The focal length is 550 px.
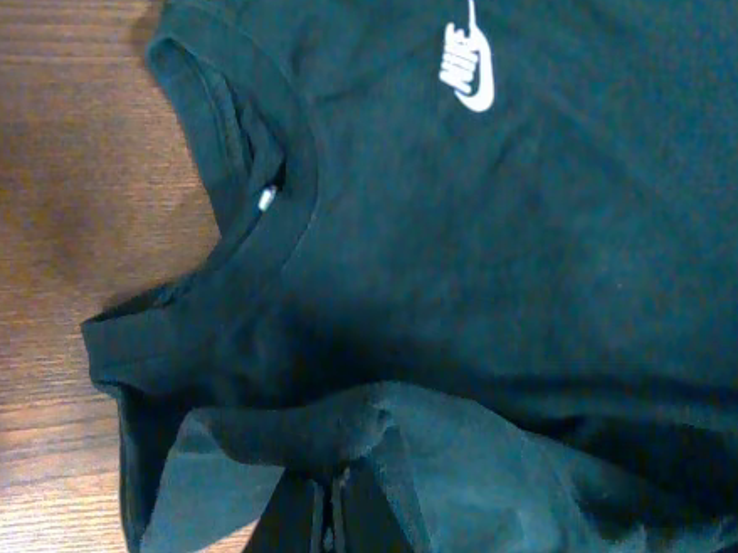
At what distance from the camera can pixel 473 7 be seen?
0.24m

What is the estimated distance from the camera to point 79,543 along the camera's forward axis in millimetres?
205

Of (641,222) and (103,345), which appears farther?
(641,222)

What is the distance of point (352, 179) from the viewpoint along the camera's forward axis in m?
0.23

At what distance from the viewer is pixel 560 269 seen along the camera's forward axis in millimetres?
243

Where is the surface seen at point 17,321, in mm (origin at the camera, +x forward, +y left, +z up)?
(207, 140, -18)

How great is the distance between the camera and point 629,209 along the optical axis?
0.25 meters

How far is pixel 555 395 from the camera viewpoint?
237mm

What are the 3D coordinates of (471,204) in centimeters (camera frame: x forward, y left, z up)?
(23.9, -4.4, 3.1)

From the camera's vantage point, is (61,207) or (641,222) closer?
(61,207)

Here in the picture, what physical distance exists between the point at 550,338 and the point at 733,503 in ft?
0.35

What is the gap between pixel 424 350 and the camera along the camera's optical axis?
23.0 cm

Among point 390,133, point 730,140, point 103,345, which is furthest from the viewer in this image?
point 730,140

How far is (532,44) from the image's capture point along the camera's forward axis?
24.8 centimetres

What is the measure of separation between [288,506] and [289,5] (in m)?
0.21

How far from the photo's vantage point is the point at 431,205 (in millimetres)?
235

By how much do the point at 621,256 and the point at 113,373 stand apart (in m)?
0.22

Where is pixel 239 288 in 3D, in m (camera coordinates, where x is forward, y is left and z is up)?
(0.215, 0.052, -0.005)

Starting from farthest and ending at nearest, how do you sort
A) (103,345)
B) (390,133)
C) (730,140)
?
(730,140)
(390,133)
(103,345)

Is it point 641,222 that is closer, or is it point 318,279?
point 318,279

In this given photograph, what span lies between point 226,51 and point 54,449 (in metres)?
0.17

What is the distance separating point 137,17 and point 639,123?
0.23 m
